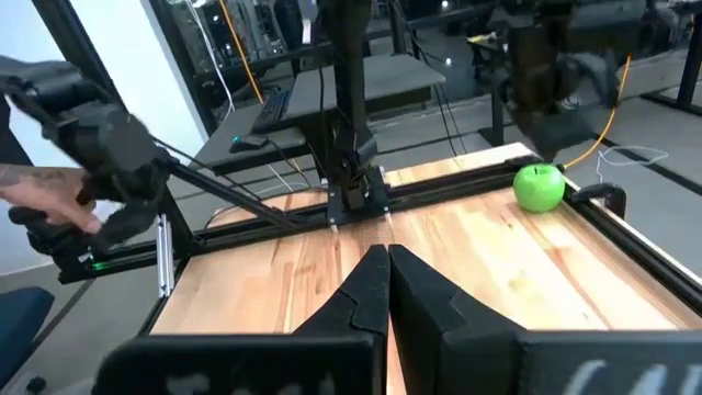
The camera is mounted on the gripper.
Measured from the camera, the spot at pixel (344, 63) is 0.545 m away.
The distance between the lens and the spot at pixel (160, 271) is 0.655 m.
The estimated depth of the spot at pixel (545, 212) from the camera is 0.610 m.
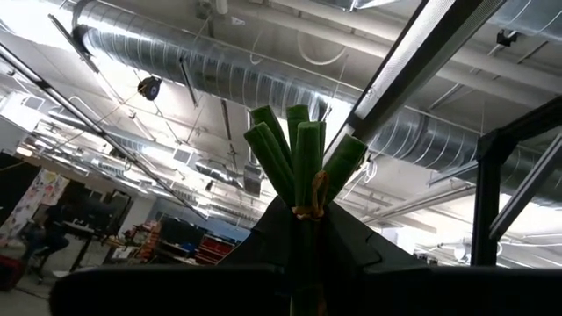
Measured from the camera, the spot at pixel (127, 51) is 2.306 m away.
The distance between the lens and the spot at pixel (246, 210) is 5.322 m.
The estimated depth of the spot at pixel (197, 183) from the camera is 5.337 m.
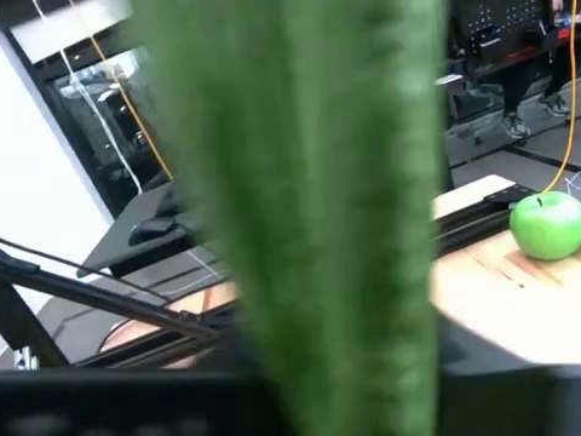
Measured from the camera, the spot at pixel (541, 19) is 1.974 m away.
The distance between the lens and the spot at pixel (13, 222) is 2.616 m.
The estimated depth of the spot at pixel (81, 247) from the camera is 3.074 m.
